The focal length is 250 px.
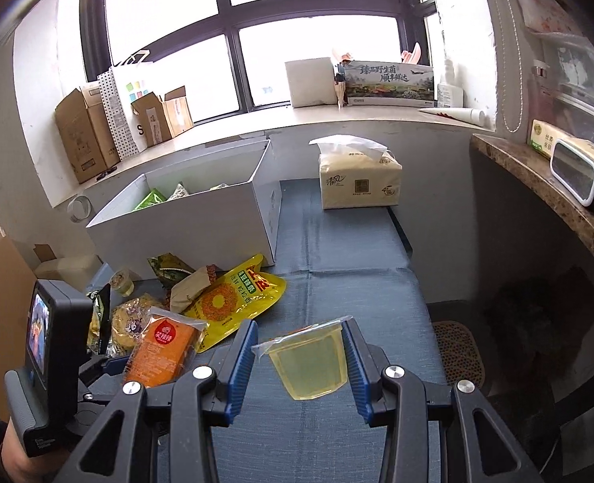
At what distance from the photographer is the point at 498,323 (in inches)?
28.12

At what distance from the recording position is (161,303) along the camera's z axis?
11.17 inches

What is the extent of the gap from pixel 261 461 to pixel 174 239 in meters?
0.273

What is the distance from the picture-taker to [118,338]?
22.6 centimetres

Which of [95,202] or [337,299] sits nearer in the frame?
[337,299]

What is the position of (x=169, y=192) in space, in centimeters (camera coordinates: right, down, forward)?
(-26.8, -10.9, 46.4)

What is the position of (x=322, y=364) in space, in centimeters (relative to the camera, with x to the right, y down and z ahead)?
(1.2, 5.6, 10.1)

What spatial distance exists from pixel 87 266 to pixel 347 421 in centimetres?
98.8

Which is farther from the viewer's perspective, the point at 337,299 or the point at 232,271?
the point at 232,271

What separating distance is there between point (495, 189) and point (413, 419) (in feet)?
2.274

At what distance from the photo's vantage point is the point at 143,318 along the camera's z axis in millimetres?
251

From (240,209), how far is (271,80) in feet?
2.943

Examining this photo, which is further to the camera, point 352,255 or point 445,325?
point 445,325

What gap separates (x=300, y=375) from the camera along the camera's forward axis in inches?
3.99

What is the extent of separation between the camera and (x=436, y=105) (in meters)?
0.642

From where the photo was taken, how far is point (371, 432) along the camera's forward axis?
5.68 inches

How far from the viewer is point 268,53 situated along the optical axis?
806 millimetres

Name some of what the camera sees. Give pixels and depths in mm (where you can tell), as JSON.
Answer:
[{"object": "clear jelly cup", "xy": [309, 366]}, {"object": "white box", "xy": [189, 222], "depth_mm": 279}]
